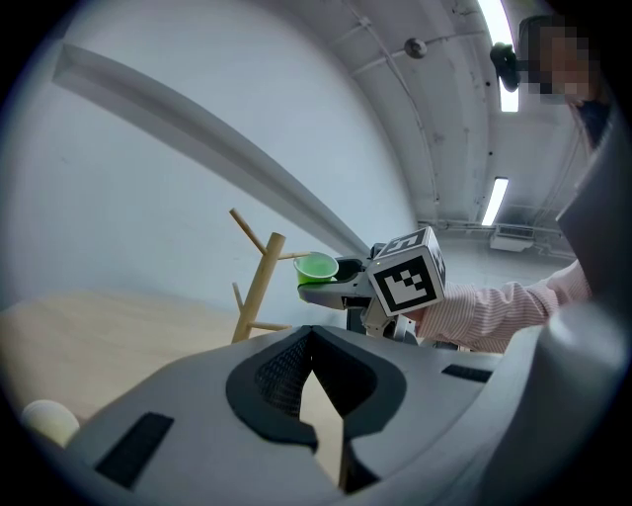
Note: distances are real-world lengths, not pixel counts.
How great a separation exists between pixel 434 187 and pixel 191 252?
3.18 m

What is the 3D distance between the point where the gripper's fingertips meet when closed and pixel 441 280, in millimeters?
121

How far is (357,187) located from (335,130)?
1.527ft

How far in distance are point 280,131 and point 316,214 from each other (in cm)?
57.4

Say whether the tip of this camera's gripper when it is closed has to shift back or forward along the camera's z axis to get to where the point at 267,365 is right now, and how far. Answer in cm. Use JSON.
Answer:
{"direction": "back", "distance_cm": 5.1}

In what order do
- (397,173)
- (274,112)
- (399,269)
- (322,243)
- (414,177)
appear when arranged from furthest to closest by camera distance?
(414,177) > (397,173) > (322,243) > (274,112) > (399,269)

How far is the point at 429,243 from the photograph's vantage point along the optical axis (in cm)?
12.3

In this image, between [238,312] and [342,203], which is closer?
[238,312]

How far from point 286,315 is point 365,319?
91.6cm

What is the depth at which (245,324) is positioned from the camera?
0.17 m

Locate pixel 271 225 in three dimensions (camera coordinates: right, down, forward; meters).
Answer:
(-0.241, -0.129, 0.834)

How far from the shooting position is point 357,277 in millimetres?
198

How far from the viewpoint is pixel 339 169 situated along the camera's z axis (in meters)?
0.96

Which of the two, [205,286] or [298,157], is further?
[298,157]

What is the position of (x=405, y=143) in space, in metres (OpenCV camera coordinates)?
(1.304, -1.482, 1.660)

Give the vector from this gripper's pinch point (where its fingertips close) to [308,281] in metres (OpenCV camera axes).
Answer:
(-0.015, -0.004, 0.112)

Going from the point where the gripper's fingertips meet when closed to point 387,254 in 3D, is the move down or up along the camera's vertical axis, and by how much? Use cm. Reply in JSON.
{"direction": "up", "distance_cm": 4.7}

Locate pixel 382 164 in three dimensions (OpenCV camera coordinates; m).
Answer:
(0.792, -0.957, 1.485)

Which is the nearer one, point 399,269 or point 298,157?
point 399,269

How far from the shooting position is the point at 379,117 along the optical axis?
145.6 centimetres

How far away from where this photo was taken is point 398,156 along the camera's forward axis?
1.90m

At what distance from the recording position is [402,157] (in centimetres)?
188.9

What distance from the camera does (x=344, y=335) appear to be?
0.293 ft

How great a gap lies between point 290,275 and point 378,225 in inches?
40.83

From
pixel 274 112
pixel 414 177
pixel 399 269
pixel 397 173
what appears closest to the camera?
pixel 399 269

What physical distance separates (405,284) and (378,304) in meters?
0.04

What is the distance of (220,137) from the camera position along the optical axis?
54.8 centimetres
